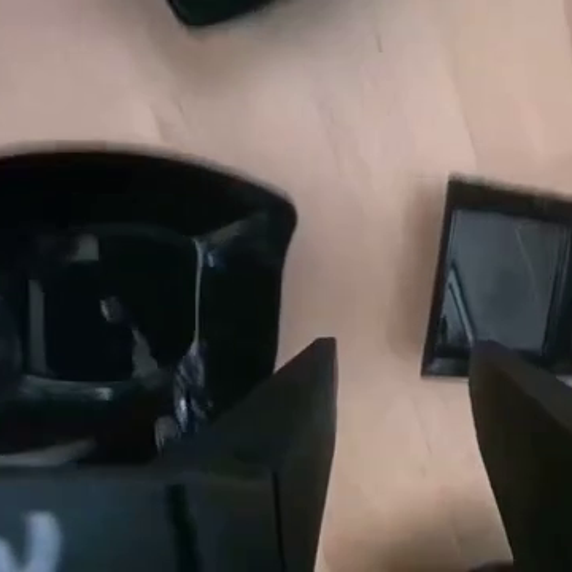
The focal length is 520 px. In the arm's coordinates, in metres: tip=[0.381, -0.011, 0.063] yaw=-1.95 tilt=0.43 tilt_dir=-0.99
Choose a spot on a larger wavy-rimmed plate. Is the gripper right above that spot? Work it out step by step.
Larger wavy-rimmed plate: pixel (75, 318)
Where the gripper would land: (344, 339)
Error right in the image ≈ -0.077 m
Error up in the image ≈ 0.008 m
Image right, in the arm's axes = (cos(yaw), sin(yaw)) = (cos(-1.95), sin(-1.95)) = (-0.370, -0.929)
Image up, in the arm's axes = (-sin(yaw), cos(yaw)) = (0.929, -0.370)
Move = error right × image right + error up × image up = -0.077 × (-0.370, -0.929) + 0.008 × (0.929, -0.370) = (0.036, 0.069) m
Target = tip + move = (0.381, -0.011) + (0.036, 0.069) = (0.417, 0.058) m
Distance to move = √(0.036² + 0.069²) = 0.078 m
Lined up (within 0.02 m)? 0.078 ≥ 0.02, so no
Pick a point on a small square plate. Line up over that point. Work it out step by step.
Small square plate: pixel (517, 297)
Where the gripper would land: (344, 339)
Error right in the image ≈ 0.062 m
Error up in the image ≈ 0.013 m
Image right, in the arm's axes = (cos(yaw), sin(yaw)) = (cos(-1.95), sin(-1.95)) = (-0.370, -0.929)
Image up, in the arm's axes = (-sin(yaw), cos(yaw)) = (0.929, -0.370)
Move = error right × image right + error up × image up = 0.062 × (-0.370, -0.929) + 0.013 × (0.929, -0.370) = (-0.011, -0.062) m
Target = tip + move = (0.381, -0.011) + (-0.011, -0.062) = (0.370, -0.073) m
Distance to move = √((-0.011)² + (-0.062)²) = 0.063 m
Lined up before moving (within 0.02 m)? 0.063 ≥ 0.02, so no
